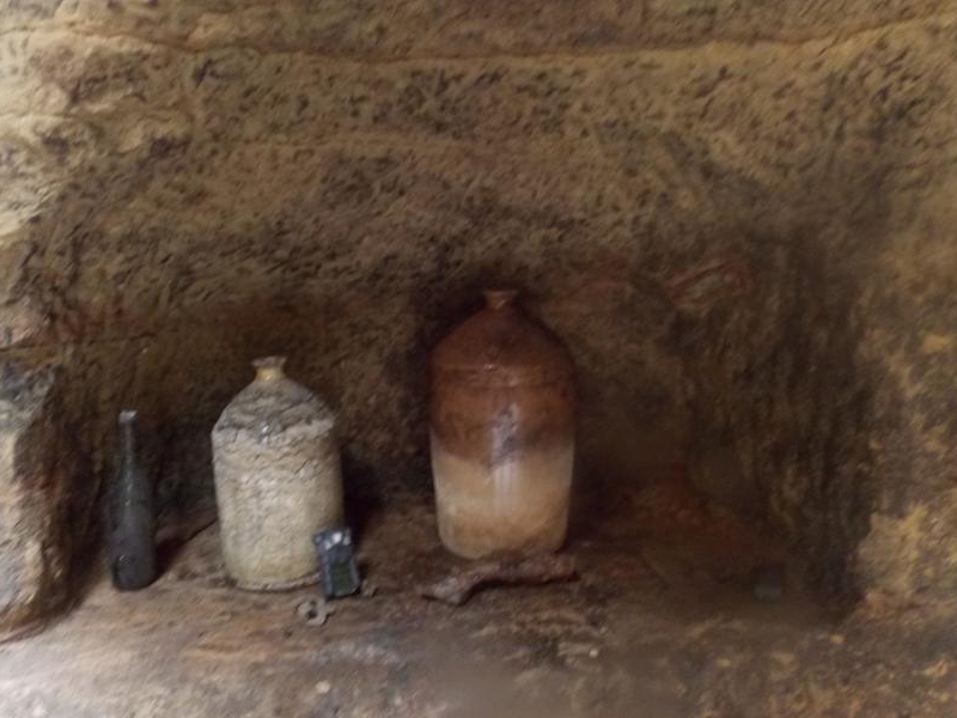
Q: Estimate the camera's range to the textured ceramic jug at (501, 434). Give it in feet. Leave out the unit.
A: 6.4
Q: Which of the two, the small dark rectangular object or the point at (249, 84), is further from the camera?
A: small dark rectangular object
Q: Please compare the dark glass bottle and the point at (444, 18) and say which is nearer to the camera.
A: point at (444, 18)
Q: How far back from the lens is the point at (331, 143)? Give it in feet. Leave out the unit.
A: 5.7
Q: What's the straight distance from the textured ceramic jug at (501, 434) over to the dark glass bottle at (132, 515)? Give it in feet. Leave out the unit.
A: 1.9
